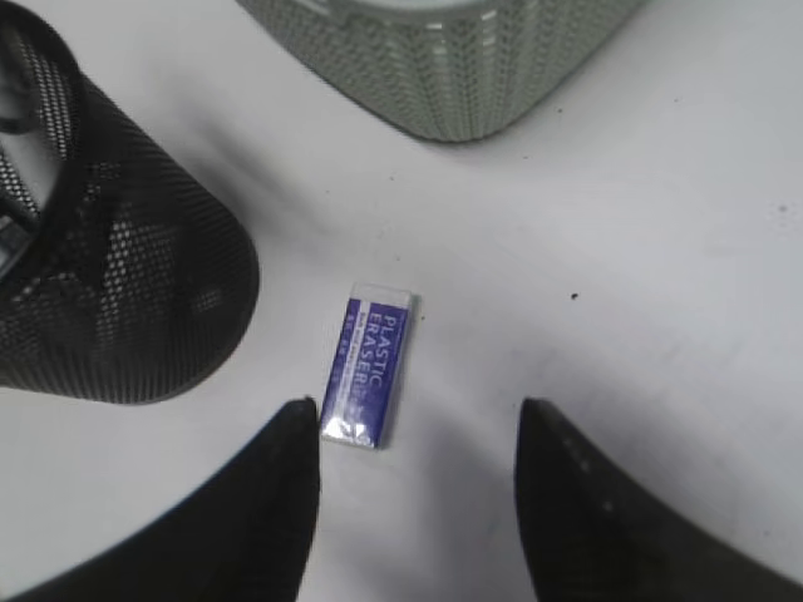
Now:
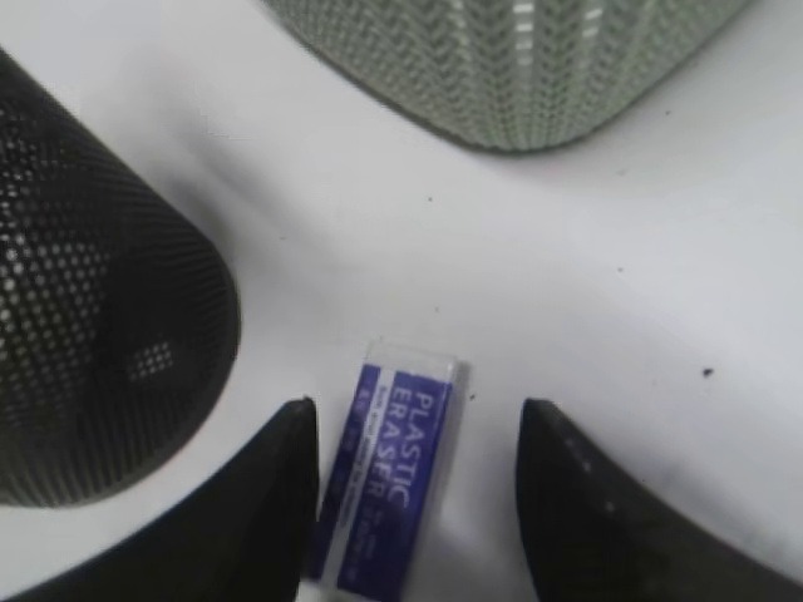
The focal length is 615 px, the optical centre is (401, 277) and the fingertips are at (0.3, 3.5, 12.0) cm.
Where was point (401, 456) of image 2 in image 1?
[376, 356]
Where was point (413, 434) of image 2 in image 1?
[383, 343]
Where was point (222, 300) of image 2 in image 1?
[246, 254]
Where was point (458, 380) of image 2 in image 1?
[413, 307]
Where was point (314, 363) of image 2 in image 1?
[314, 297]
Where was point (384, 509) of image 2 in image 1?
[367, 390]
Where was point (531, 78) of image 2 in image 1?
[451, 90]
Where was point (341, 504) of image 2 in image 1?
[339, 388]
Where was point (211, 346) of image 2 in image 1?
[243, 289]
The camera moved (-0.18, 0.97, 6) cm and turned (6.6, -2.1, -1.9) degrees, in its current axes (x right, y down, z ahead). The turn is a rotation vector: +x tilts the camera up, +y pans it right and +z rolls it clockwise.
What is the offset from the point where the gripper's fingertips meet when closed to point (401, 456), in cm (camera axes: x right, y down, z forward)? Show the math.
In image 1: (376, 356)
Lens distortion: small
With the camera's turn undone = (376, 356) rotated by (-6.6, 2.1, 1.9) degrees = (394, 429)
Shift in y = 429 - 456 = -27 px
Pixels from centre = 429 - 277 = 152 px
Depth = (focal length * move down - pixels from centre * move ahead) / shift = (615 * 0.97 - 152 * 6) / (-27) = (596.55 - 912) / (-27) = -315.45 / (-27) = 11.7 cm
Right of the camera = (x - centre x) * depth / focal length = (401 - 401) * 11.7 / 615 = 0.0 cm
Down from the camera = (y - centre y) * depth / focal length = (456 - 277) * 11.7 / 615 = 3.4 cm
From the fingertips = (right, down, depth) - fingertips = (0.0, 3.4, 11.7) - (0.3, 3.5, 12.0) = (-0.3, -0.1, -0.3) cm
If I closed now, would that point be between the fingertips? yes
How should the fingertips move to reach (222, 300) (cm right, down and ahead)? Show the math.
In image 1: (246, 254)
Lens distortion: small
With the camera's turn undone = (246, 254) rotated by (-6.6, 2.1, 1.9) degrees = (269, 320)
Shift in x = 269 - 222 = 47 px
Pixels from centre = 269 - 401 = -132 px
Depth = (focal length * move right - pixels from centre * move ahead) / shift = (615 * (-0.18) - (-132) * 6) / 47 = (-110.7 - (-792)) / 47 = 681.3 / 47 = 14.5 cm
Right of the camera = (x - centre x) * depth / focal length = (222 - 401) * 14.5 / 615 = -4.2 cm
Down from the camera = (y - centre y) * depth / focal length = (300 - 277) * 14.5 / 615 = 0.5 cm
From the fingertips = (right, down, depth) - fingertips = (-4.2, 0.5, 14.5) - (0.3, 3.5, 12.0) = (-4.5, -3.0, 2.5) cm
If I closed now, would that point be between the fingertips? no
